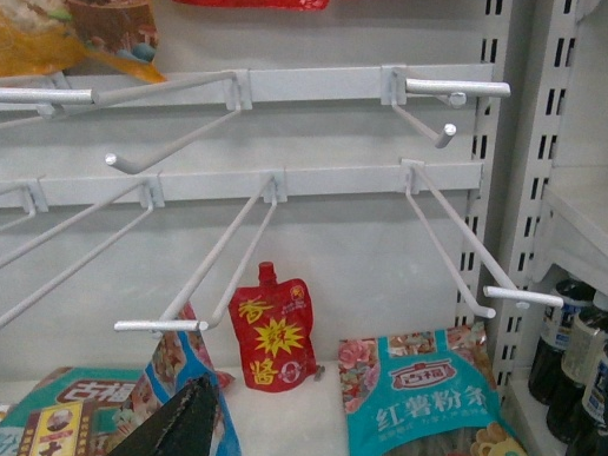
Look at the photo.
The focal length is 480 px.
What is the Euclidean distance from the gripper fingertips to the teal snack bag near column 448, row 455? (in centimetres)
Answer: 38.5
